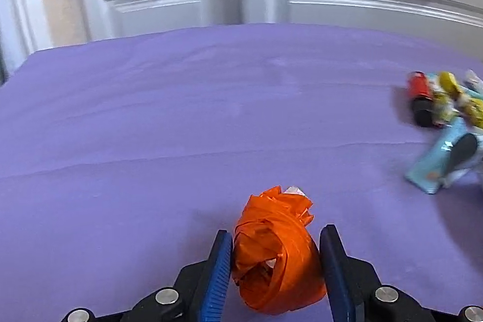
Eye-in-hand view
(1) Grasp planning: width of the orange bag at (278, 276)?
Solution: Around 3.1 cm across.
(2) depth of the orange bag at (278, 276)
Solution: About 10.1 cm.
